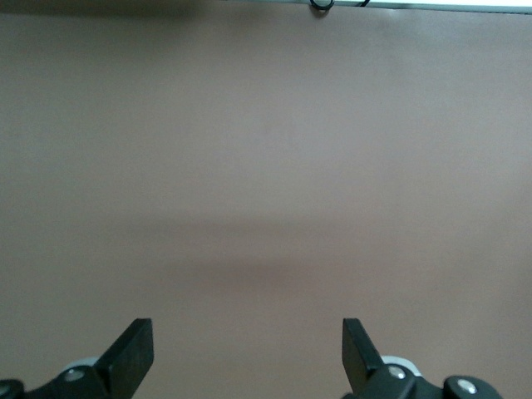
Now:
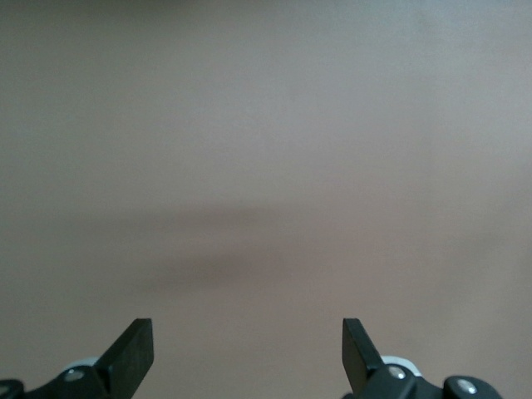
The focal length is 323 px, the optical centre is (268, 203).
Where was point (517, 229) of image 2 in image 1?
[491, 269]
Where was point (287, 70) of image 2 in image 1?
[260, 107]
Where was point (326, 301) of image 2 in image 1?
[290, 325]
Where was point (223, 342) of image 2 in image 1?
[190, 355]
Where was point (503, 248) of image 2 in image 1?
[475, 287]
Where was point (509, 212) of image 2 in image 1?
[483, 252]
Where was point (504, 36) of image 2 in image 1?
[477, 80]
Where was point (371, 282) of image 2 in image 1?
[335, 310]
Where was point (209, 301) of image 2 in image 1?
[179, 314]
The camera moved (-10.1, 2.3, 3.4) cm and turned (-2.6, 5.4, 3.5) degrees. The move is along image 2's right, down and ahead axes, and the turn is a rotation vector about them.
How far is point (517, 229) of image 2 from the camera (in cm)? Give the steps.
Same point in image 1: (491, 269)
Lens distortion: small
Without the rotation = (491, 269) rotated by (2.6, -5.4, -3.5) degrees = (450, 239)
Parallax in x = 450 - 517 = -67 px
Pixels from centre = 450 - 268 = 182 px
Depth = (focal length × move right - pixels from centre × move ahead) / parallax = (323 × (-10.1) - 182 × 3.4) / (-67) = (-3262.3 - 618.8) / (-67) = -3881.1 / (-67) = 57.9 cm
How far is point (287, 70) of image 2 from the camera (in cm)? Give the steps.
Same point in image 1: (260, 107)
Lens distortion: small
Without the rotation = (260, 107) rotated by (2.6, -5.4, -3.5) degrees = (223, 92)
Parallax in x = 223 - 287 = -64 px
Pixels from centre = 223 - 268 = -45 px
Depth = (focal length × move right - pixels from centre × move ahead) / parallax = (323 × (-10.1) - (-45) × 3.4) / (-64) = (-3262.3 - (-153)) / (-64) = -3109.3 / (-64) = 48.6 cm
